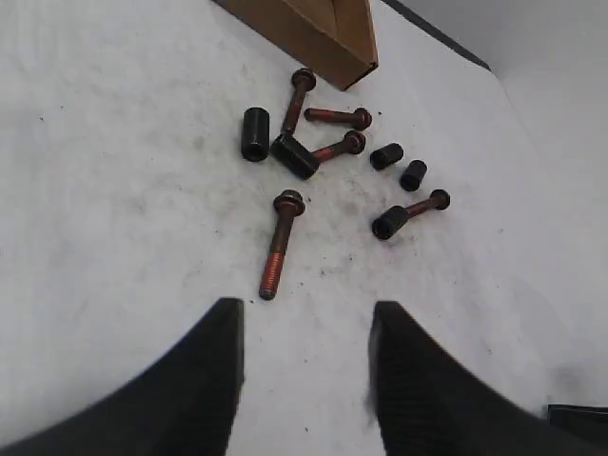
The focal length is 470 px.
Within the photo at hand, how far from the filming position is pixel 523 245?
55.3cm

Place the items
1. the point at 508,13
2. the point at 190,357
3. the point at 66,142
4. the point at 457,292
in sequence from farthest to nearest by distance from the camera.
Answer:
1. the point at 508,13
2. the point at 457,292
3. the point at 66,142
4. the point at 190,357

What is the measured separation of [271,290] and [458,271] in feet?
0.731

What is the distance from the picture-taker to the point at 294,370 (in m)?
0.246

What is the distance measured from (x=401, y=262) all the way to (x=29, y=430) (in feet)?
0.868

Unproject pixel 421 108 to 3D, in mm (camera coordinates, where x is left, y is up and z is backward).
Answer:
(-141, 144, -561)

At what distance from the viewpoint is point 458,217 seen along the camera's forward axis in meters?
0.474

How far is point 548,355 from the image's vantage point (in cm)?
45.0

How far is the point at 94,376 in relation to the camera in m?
0.183

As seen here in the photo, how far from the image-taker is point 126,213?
22.6 centimetres

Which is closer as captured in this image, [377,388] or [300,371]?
[377,388]

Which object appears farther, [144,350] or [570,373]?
[570,373]

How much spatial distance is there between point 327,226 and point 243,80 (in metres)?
0.128

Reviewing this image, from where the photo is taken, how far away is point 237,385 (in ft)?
0.371

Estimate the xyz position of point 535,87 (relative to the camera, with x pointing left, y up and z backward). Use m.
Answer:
(-0.398, 0.243, -0.805)

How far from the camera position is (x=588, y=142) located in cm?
74.0

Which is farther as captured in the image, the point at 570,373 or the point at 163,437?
the point at 570,373

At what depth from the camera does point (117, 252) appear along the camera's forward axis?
213 millimetres

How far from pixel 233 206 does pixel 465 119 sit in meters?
0.478

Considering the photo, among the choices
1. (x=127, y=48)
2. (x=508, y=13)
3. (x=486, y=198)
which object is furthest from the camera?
(x=508, y=13)

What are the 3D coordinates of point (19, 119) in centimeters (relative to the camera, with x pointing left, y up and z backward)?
(13.0, 5.0, -21.5)

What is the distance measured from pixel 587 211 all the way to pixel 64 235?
0.763 metres

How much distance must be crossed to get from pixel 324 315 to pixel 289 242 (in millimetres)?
49
